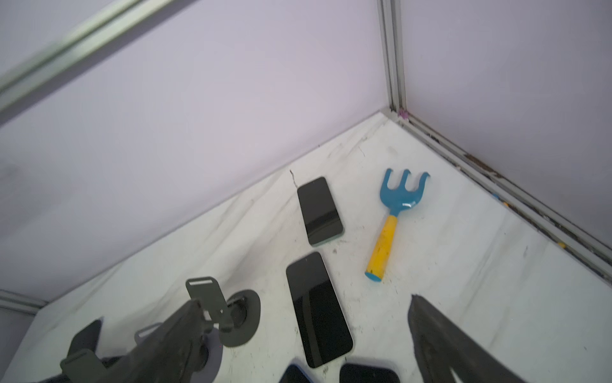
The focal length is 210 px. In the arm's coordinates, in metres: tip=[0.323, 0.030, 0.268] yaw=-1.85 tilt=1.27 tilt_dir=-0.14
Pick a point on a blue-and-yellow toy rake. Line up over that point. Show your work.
Blue-and-yellow toy rake: at (394, 213)
Going straight down, the gripper lands at: (386, 376)
Offset right in the image ≈ 0.066 m
Offset up in the image ≈ 0.196 m
Image right, in the arm's axes = (cos(yaw), sin(yaw)) = (cos(-1.85), sin(-1.85)) = (-0.276, -0.961)
Image up, in the arm's axes = (-sin(yaw), cos(yaw)) = (0.961, -0.276)
Move = offset right × image right + offset up × image up = 0.066 × (-0.276, -0.961) + 0.196 × (0.961, -0.276) = (0.170, -0.118) m
Target = tip + move = (0.323, 0.030) + (0.170, -0.118) = (0.493, -0.088) m
Length of the move = √(0.170² + (-0.118)²) = 0.207 m
Lined up to begin with (within 0.02 m)? 0.207 ≥ 0.02, so no
